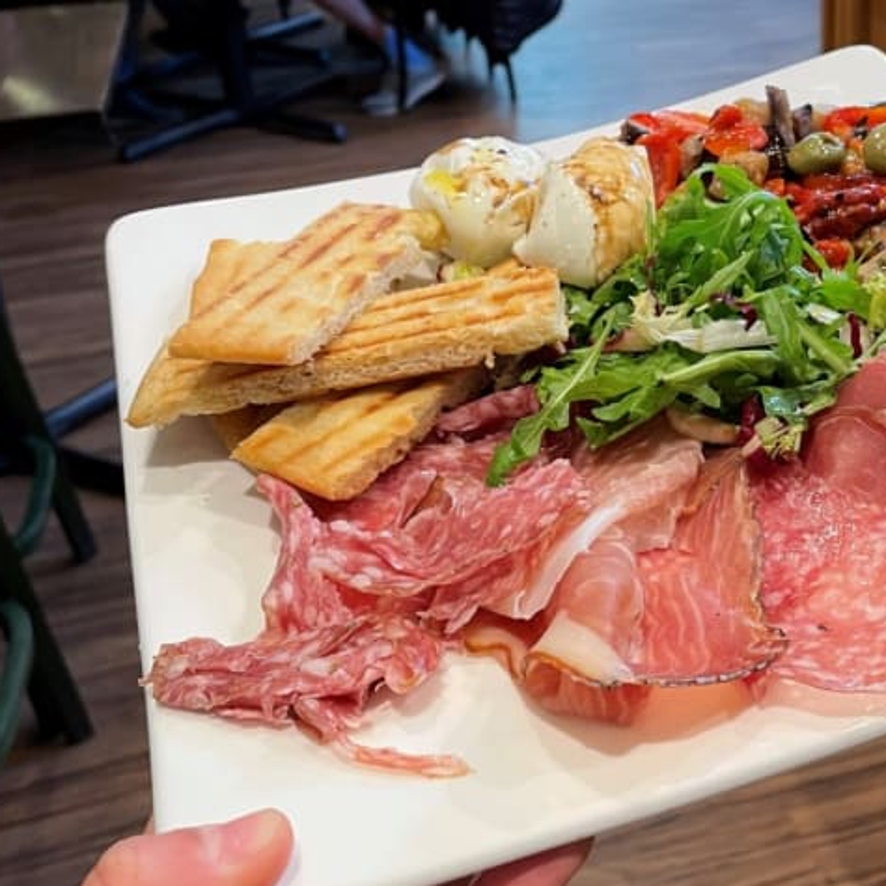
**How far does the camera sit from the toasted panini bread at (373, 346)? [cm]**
approx. 55.3 centimeters

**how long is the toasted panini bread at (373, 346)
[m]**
approx. 0.120 meters

